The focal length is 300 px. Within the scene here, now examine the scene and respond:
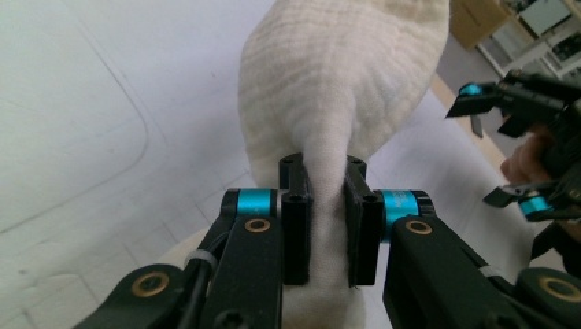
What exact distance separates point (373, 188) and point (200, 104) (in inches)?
5.82

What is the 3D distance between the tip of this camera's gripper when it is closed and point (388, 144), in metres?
0.189

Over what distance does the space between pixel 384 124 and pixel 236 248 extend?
0.277ft

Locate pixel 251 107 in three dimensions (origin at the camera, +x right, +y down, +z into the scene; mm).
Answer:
(-16, -23, 122)

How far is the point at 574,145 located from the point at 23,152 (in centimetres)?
34.8

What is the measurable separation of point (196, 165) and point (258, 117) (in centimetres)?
7.1

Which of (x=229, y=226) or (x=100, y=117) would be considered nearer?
(x=229, y=226)

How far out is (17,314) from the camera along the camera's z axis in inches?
4.39

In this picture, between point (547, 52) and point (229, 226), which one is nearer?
point (229, 226)

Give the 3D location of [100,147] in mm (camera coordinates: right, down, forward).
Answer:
(-97, -9, 152)

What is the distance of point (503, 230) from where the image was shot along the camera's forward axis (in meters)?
0.318

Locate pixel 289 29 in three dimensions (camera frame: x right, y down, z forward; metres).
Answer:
(0.000, -0.051, 0.113)

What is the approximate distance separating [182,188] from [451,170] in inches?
11.00

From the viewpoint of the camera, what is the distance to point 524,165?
0.851 ft

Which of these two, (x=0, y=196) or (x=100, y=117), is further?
(x=100, y=117)

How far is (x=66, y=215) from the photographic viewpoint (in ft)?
0.433

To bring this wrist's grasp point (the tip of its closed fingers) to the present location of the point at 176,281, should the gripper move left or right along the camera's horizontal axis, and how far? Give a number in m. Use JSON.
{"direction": "left", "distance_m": 0.031}

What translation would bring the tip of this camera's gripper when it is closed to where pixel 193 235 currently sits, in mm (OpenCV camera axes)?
(-59, 29, 39)

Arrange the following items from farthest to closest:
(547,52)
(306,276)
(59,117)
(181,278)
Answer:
(547,52) → (59,117) → (306,276) → (181,278)

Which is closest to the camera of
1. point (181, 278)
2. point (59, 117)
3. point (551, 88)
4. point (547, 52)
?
point (181, 278)

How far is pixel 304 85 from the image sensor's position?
0.342 ft

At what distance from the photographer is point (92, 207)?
5.45 inches

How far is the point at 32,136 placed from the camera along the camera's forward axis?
0.455 feet

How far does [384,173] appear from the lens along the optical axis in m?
0.259

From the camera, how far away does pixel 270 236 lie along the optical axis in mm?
66

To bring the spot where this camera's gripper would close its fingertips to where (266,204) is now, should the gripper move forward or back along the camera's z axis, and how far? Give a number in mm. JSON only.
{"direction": "back", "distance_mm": 33}
